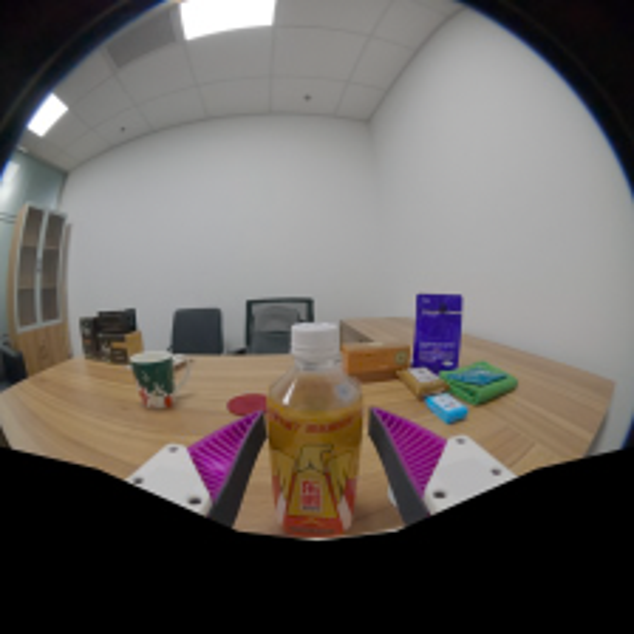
Prompt: Give a pixel on a bottle, and its distance along the optical axis in centimetres.
Response: [315, 425], 12.3 cm

Prompt: Using depth, how far is the point at [386, 151] from the point at [406, 233], in centimetres?
Response: 74.6 cm

Prompt: Could you estimate how far the mug is from the camera, in centimetres?
Response: 35.2 cm

